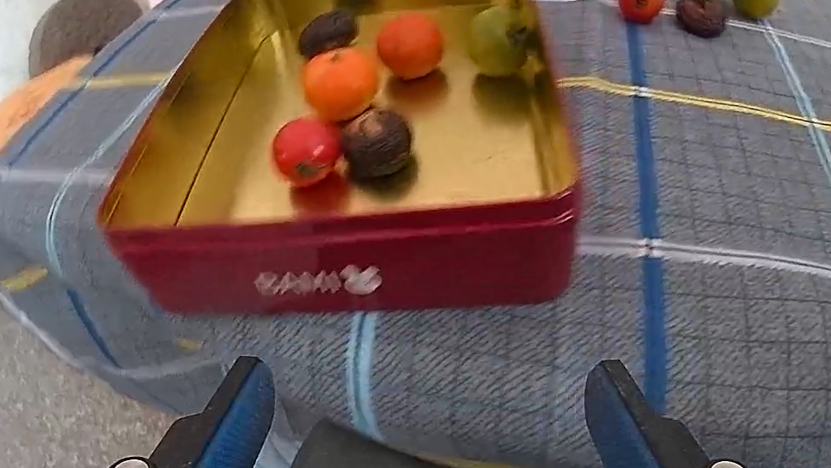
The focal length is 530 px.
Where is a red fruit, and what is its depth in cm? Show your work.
Location: (307, 149)
Edge pixels: (274, 161), (339, 140)
Span in pixels = √((339 − 274)² + (161 − 140)²) = 68 px
True span ≈ 3.0 cm
Depth = focal length × true span / span in pixels = 530 × 3.0 / 68 = 23.4 cm
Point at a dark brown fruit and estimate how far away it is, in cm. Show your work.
Location: (374, 141)
Edge pixels: (342, 151), (411, 133)
Span in pixels = √((411 − 342)² + (151 − 133)²) = 71 px
True span ≈ 3.1 cm
Depth = focal length × true span / span in pixels = 530 × 3.1 / 71 = 23.1 cm
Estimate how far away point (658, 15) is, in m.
0.319
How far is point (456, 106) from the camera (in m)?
0.268
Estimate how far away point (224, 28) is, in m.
0.285
